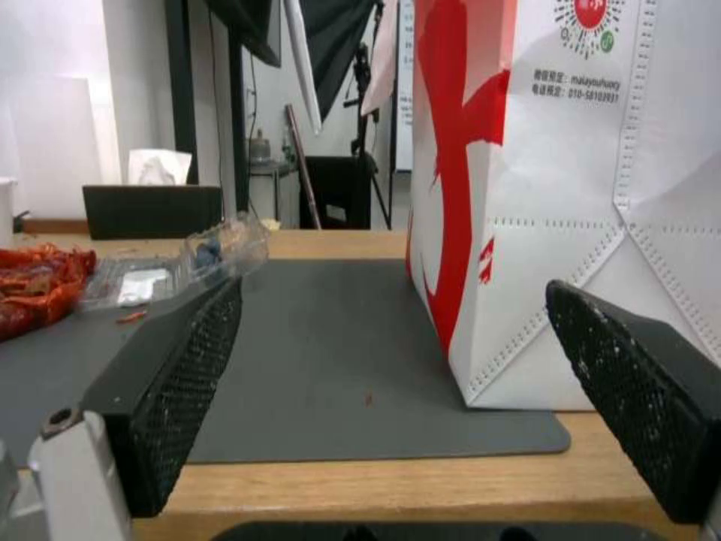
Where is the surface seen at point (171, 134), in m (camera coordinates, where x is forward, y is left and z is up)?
(1.020, 0.534, 0.290)

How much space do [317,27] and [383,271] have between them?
3.271 ft

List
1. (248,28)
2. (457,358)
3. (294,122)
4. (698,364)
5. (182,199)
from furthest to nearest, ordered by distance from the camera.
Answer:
(294,122)
(248,28)
(182,199)
(457,358)
(698,364)

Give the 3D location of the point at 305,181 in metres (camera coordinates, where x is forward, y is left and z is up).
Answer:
(2.652, 0.409, 0.490)

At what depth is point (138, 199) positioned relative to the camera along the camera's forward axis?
2.282ft

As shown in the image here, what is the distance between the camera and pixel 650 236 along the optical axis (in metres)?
0.226

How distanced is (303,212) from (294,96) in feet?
2.103

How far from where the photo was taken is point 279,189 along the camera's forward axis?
2006mm

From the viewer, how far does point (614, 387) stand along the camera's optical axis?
0.092 metres

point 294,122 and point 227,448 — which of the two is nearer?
point 227,448

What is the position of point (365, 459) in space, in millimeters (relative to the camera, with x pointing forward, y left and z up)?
(208, -2, -80)

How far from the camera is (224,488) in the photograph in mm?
188

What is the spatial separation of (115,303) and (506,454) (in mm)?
414

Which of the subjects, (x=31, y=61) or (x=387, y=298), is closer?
(x=387, y=298)

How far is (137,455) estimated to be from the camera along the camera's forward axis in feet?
0.236

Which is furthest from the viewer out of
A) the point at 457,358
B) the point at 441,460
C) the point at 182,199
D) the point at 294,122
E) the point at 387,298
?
the point at 294,122

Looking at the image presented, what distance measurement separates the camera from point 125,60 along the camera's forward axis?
81.3 centimetres

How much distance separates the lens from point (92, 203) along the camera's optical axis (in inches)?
27.12

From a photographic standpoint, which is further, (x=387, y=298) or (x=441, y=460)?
(x=387, y=298)

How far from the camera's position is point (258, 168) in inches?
72.88

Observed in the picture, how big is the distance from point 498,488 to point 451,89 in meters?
0.200

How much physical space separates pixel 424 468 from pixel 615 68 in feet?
0.667

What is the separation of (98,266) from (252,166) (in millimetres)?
1414
